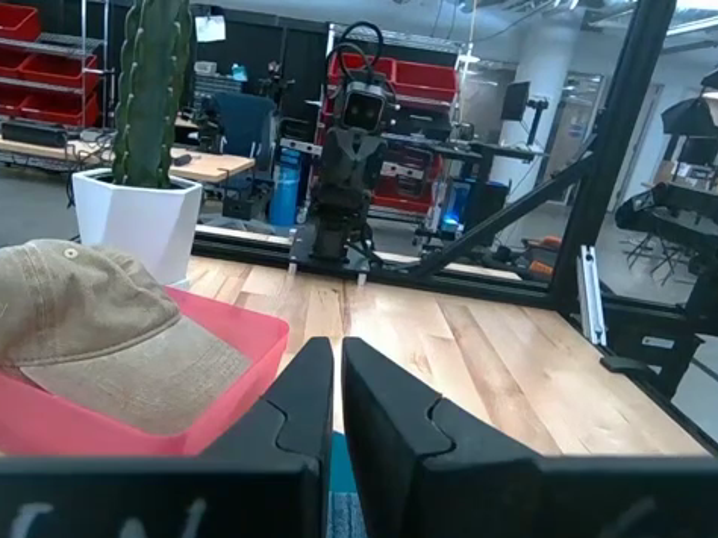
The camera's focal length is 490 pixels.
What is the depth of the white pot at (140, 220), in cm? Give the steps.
Physical size: about 13.3 cm
Opposite edges: (77, 219), (194, 233)
Size in pixels = sqrt((194 - 77)^2 + (233 - 219)^2) = 118 px
Depth = focal length * physical size / size in pixels = 490 * 13.3 / 118 = 55.2 cm
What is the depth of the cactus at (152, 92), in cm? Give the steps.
Physical size: about 6.2 cm
Opposite edges: (119, 89), (179, 95)
Size in pixels = sqrt((179 - 119)^2 + (95 - 89)^2) = 60 px
Depth = focal length * physical size / size in pixels = 490 * 6.2 / 60 = 50.6 cm
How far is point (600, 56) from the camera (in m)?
4.37
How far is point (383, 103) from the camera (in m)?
0.59
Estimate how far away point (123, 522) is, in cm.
3.6
